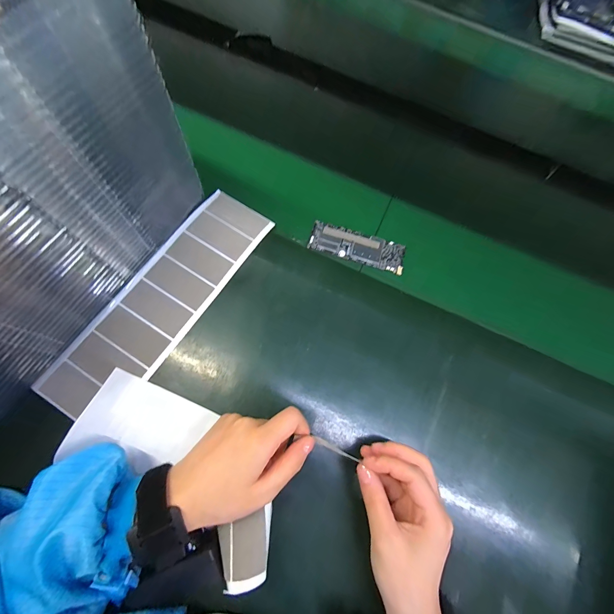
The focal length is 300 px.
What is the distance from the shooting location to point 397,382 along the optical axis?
32.3 cm

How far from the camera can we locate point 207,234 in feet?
1.226

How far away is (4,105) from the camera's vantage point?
0.170 metres

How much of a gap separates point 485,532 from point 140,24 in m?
0.515

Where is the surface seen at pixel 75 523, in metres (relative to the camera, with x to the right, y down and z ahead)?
(-0.153, 0.143, 0.198)

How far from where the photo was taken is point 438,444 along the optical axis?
12.20 inches

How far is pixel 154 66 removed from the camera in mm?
235

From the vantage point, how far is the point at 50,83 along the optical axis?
18.6cm

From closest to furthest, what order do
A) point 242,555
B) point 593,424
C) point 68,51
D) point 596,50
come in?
point 68,51 < point 242,555 < point 593,424 < point 596,50

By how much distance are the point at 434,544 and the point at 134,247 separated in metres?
0.376

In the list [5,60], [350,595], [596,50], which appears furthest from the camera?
[596,50]

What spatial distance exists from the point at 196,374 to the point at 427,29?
983mm

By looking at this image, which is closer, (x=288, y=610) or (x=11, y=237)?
(x=11, y=237)

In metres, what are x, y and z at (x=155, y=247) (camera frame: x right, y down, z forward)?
(-0.173, -0.067, 0.341)

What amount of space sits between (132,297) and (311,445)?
0.254 meters

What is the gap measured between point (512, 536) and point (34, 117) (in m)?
0.508

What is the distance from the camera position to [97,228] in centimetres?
26.5

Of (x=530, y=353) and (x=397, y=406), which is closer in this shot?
(x=397, y=406)

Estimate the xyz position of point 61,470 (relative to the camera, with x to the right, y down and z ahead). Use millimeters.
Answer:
(-189, 126, 231)

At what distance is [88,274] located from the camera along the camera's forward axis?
281 mm

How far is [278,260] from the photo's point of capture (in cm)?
36.2

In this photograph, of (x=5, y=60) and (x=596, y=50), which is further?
(x=596, y=50)

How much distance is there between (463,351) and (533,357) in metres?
0.088
